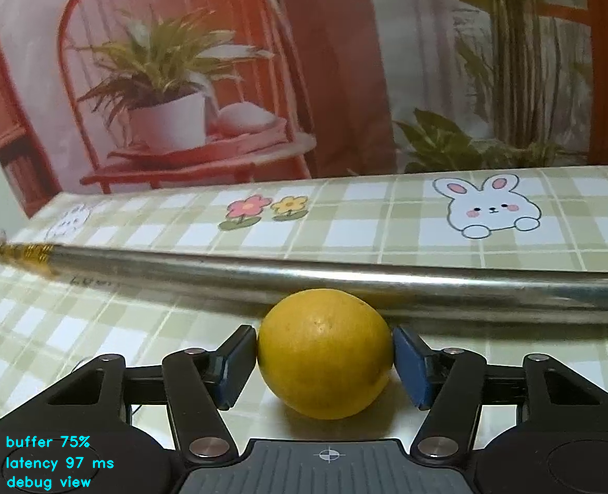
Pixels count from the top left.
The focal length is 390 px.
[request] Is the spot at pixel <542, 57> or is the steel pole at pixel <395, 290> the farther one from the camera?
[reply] spot at pixel <542, 57>
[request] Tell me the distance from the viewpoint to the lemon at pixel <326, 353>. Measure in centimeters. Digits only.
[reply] 12.2
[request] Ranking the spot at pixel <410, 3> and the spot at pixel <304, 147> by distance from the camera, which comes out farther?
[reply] spot at pixel <304, 147>
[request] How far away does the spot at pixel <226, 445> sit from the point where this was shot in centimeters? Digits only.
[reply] 6.0
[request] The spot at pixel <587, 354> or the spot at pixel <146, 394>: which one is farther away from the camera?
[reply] spot at pixel <587, 354>
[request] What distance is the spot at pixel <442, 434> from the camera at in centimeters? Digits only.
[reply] 6.0
